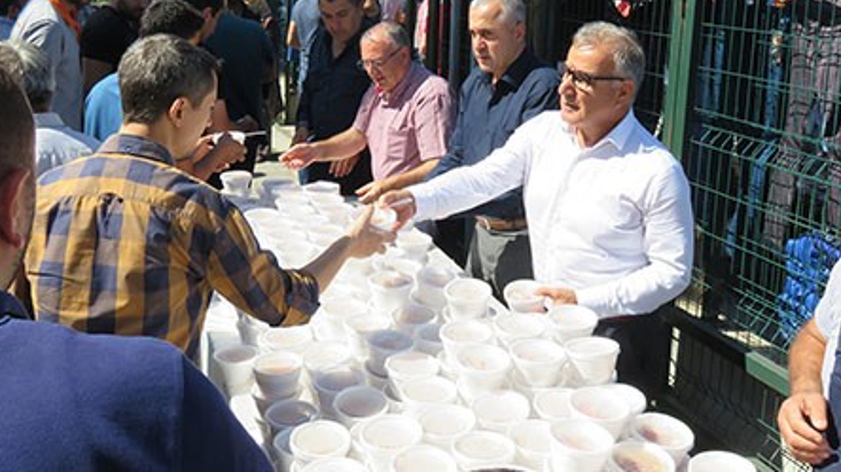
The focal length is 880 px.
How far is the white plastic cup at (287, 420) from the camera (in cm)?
198.3
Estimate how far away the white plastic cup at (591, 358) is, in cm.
208.2
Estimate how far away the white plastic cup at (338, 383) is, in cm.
207.8
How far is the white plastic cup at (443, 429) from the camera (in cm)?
190.3
